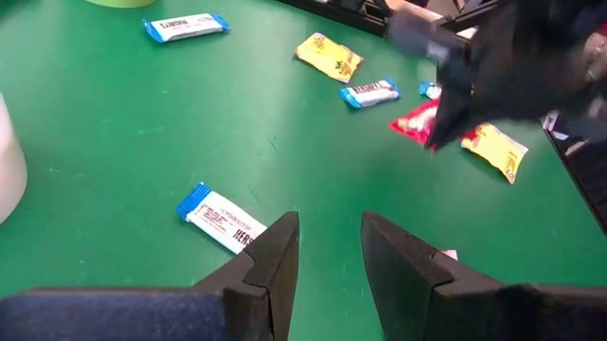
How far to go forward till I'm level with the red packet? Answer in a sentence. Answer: In the gripper's forward direction, the gap from the tips to the red packet measures 25.9 centimeters.
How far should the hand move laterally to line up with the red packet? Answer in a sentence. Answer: Measured sideways from the fingers, the position of the red packet is 11.5 centimeters to the right.
